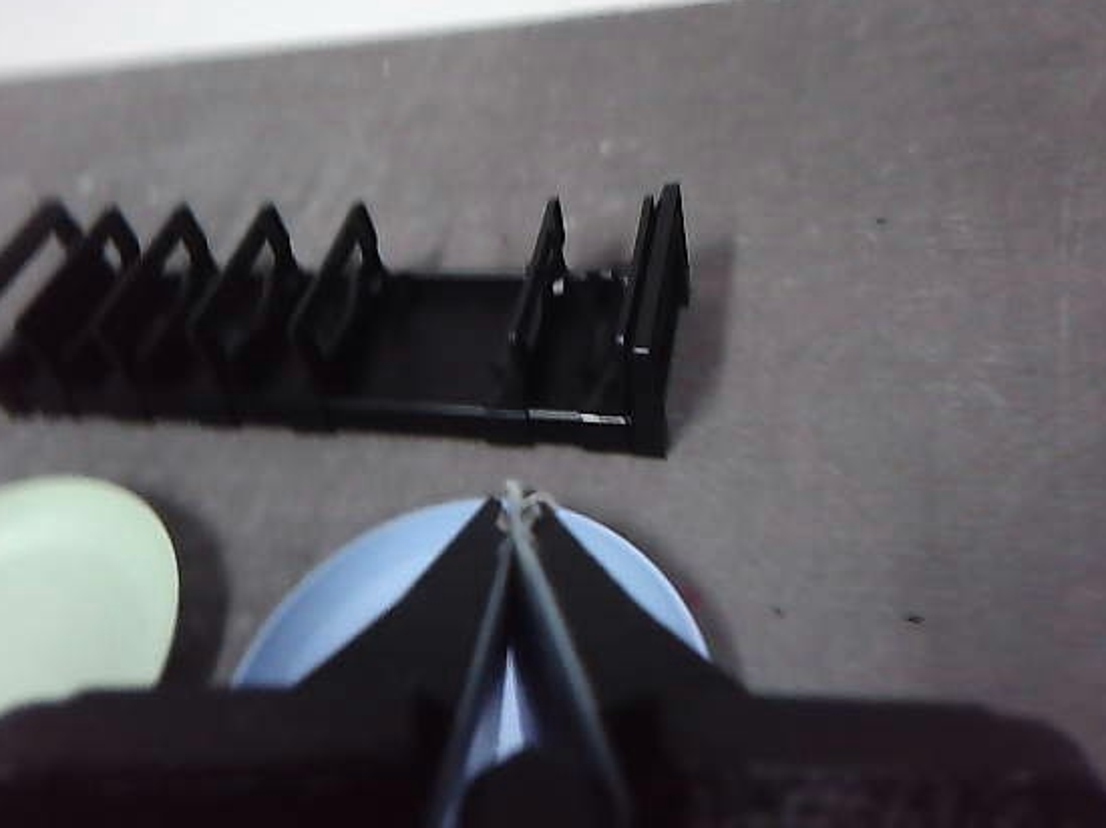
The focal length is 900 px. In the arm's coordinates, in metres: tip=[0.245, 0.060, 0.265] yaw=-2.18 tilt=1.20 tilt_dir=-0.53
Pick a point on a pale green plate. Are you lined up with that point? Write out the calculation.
Pale green plate: pixel (31, 591)
Going straight down, the gripper lands: below the image
Offset right in the image ≈ -0.301 m
Offset up in the image ≈ 0.173 m
Image right, in the arm's axes = (cos(yaw), sin(yaw)) = (cos(-2.18), sin(-2.18)) = (-0.572, -0.820)
Image up, in the arm's axes = (-sin(yaw), cos(yaw)) = (0.820, -0.572)
Move = offset right × image right + offset up × image up = -0.301 × (-0.572, -0.820) + 0.173 × (0.820, -0.572) = (0.314, 0.148) m
Goal = tip + move = (0.245, 0.060) + (0.314, 0.148) = (0.559, 0.208) m
Length of the move = √(0.314² + 0.148²) = 0.347 m
Lined up (within 0.02 m)? 0.347 ≥ 0.02, so no
